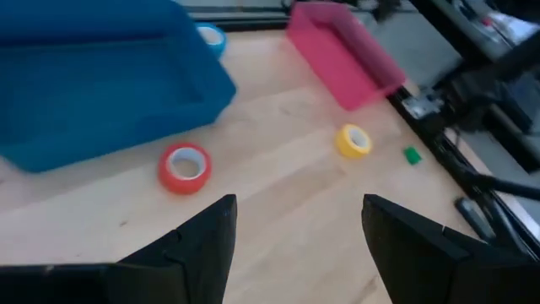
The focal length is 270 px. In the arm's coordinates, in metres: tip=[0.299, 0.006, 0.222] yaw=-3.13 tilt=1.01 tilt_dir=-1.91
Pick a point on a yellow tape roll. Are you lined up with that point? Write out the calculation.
Yellow tape roll: at (353, 142)
Where the gripper would land if it went straight down: (175, 280)
Gap right in the image: about 0.257 m
Gap up in the image: about 0.238 m
Image right, in the arm's axes = (cos(yaw), sin(yaw)) = (cos(-3.13), sin(-3.13)) = (-1.000, -0.012)
Image up, in the arm's axes = (-sin(yaw), cos(yaw)) = (0.012, -1.000)
Move = gap right * image right + gap up * image up = 0.257 * (-1.000, -0.012) + 0.238 * (0.012, -1.000) = (-0.254, -0.241) m
Goal = tip + move = (0.299, 0.006) + (-0.254, -0.241) = (0.045, -0.235) m
Length of the move = sqrt((-0.254)^2 + (-0.241)^2) = 0.350 m
Lined up (within 0.02 m)? 0.350 >= 0.02, so no
